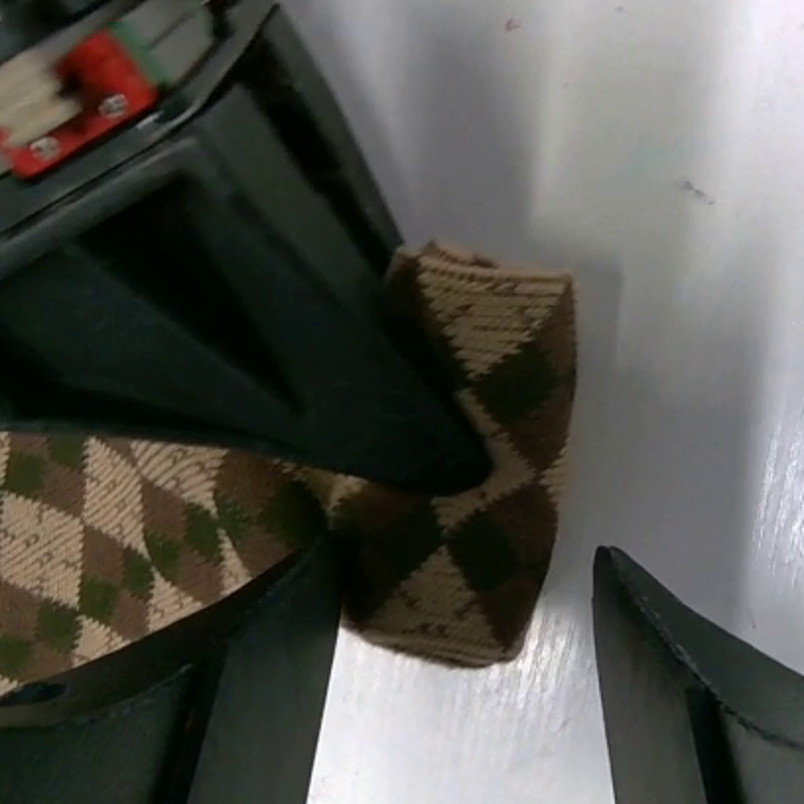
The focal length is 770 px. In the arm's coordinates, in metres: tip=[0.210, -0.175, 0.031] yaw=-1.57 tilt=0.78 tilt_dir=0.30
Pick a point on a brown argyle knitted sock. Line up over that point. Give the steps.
Brown argyle knitted sock: pixel (42, 552)
Where the gripper would land: (467, 559)
Error right in the image: about -0.118 m
Error up in the image: about -0.011 m
Image right, in the arm's axes = (cos(yaw), sin(yaw)) = (cos(-1.57), sin(-1.57)) = (0.001, -1.000)
Image up, in the arm's axes = (-sin(yaw), cos(yaw)) = (1.000, 0.001)
Move = error right * image right + error up * image up = -0.118 * (0.001, -1.000) + (-0.011) * (1.000, 0.001) = (-0.011, 0.118) m
Goal = tip + move = (0.210, -0.175) + (-0.011, 0.118) = (0.199, -0.057) m
Length of the move = sqrt((-0.011)^2 + 0.118^2) = 0.119 m
Already lined up (within 0.02 m)? 0.119 >= 0.02, so no
